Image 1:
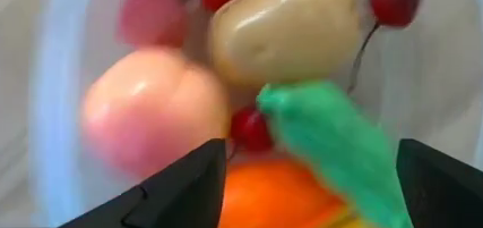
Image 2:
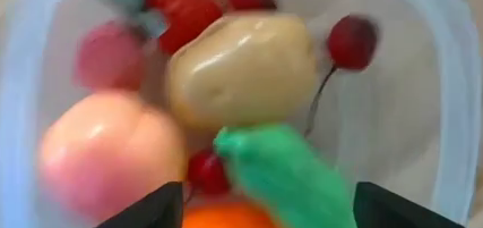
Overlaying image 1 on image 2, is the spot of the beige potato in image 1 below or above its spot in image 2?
above
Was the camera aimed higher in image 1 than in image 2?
no
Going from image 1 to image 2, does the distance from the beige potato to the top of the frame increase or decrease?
increase
